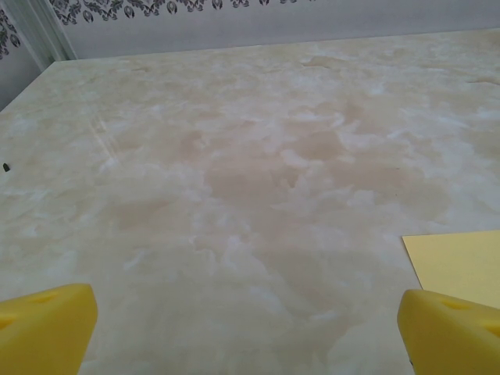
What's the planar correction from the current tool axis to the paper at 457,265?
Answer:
right by 0.116 meters and down by 0.039 meters
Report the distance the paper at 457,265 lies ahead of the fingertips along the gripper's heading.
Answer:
0.065 meters
